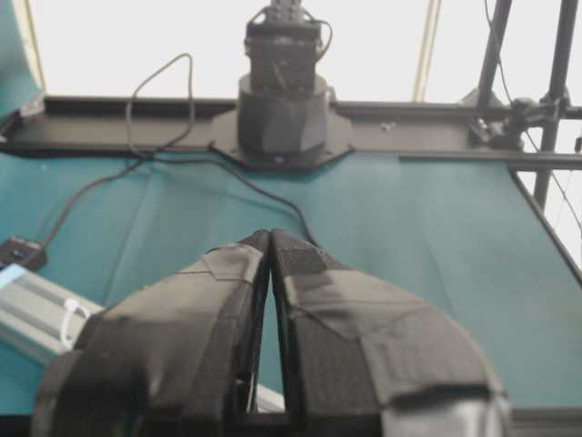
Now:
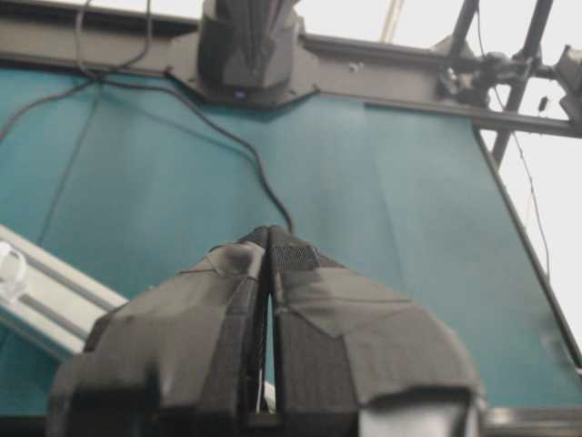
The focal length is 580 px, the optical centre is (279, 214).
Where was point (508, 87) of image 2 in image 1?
[540, 129]
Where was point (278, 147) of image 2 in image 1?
[319, 202]
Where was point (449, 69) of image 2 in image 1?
[479, 119]
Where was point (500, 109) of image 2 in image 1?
[535, 151]
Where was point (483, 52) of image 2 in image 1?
[510, 100]
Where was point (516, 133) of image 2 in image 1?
[555, 172]
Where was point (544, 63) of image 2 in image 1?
[573, 104]
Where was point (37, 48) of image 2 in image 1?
[93, 138]
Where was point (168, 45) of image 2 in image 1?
[210, 123]
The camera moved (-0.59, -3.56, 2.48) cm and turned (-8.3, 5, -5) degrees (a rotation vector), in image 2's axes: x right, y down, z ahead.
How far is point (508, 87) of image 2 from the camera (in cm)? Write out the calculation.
In image 1: (540, 129)
Lens distortion: small
Without the rotation = (540, 129) rotated by (8.3, -5, 5) degrees = (498, 67)
Shift in y = 67 − 87 = -20 px
Pixels from centre = 67 − 214 = -147 px
Depth = (focal length × move down − pixels from centre × move ahead) ÷ shift = (580 × (-3.56) − (-147) × 2.48) ÷ (-20) = (-2064.8 − (-364.56)) ÷ (-20) = -1700.24 ÷ (-20) = 85.0 cm
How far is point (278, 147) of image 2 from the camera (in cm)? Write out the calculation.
In image 1: (319, 202)
Lens distortion: small
Without the rotation = (319, 202) rotated by (8.3, -5, 5) degrees = (273, 119)
Shift in y = 119 − 147 = -28 px
Pixels from centre = 119 − 214 = -95 px
Depth = (focal length × move down − pixels from centre × move ahead) ÷ shift = (580 × (-3.56) − (-95) × 2.48) ÷ (-28) = (-2064.8 − (-235.6)) ÷ (-28) = -1829.2 ÷ (-28) = 65.3 cm
